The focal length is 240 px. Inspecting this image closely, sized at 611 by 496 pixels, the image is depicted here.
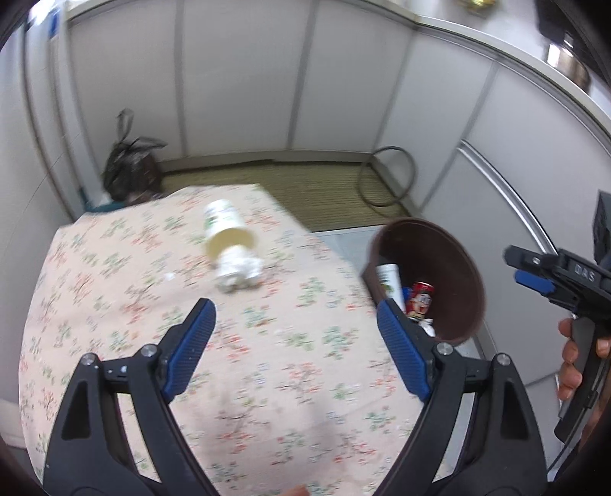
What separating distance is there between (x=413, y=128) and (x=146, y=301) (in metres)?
0.903

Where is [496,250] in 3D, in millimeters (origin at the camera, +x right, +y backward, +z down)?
(534, -454, 21)

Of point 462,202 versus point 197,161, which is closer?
point 462,202

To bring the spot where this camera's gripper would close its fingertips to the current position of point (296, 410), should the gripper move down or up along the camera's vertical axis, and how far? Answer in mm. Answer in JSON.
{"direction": "down", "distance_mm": 151}

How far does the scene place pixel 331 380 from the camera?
23.9cm

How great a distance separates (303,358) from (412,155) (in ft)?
2.572

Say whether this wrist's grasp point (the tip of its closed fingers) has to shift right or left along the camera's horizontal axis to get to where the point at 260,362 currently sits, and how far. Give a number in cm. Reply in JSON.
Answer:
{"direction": "left", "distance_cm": 4.0}

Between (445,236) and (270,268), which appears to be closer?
(270,268)

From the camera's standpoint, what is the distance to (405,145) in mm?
762

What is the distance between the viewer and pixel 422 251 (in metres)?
0.447

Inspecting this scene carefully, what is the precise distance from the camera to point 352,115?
2.575ft

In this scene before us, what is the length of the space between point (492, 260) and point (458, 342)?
35.8 centimetres

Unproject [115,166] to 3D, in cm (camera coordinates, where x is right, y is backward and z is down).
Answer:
(-51.8, -50.2, -21.9)

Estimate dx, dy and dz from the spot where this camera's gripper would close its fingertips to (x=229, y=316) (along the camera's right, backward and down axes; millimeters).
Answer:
(-81, -139, 55)

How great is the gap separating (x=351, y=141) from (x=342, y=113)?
14.2 centimetres

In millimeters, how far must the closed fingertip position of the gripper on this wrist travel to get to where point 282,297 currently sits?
171

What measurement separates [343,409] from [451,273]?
347mm

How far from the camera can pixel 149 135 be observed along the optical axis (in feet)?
2.096

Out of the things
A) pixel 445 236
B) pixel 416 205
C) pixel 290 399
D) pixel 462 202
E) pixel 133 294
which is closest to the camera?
pixel 290 399

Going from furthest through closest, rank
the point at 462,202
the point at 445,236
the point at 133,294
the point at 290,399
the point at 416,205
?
the point at 416,205, the point at 462,202, the point at 445,236, the point at 133,294, the point at 290,399

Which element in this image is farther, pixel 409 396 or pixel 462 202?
pixel 462 202

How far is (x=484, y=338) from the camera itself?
0.481 m

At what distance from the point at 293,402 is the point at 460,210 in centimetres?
66.8

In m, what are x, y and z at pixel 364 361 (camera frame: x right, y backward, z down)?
(0.086, -0.258, 0.149)

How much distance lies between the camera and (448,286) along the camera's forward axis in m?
0.407

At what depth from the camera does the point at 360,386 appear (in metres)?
0.238

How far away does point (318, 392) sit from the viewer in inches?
8.99
